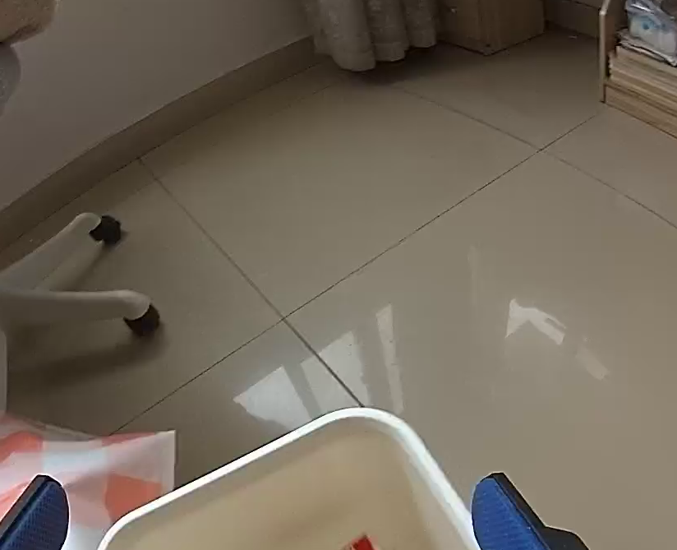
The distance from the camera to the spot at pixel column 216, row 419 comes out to 63.1 cm.
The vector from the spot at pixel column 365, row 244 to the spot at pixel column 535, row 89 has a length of 64.3 cm.
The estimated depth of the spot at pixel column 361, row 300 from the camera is 73.1 cm.
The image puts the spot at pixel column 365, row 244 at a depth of 81.3 cm.
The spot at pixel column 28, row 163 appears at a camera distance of 106.3 cm.
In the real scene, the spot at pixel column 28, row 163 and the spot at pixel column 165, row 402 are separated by 80.1 cm, point to point.
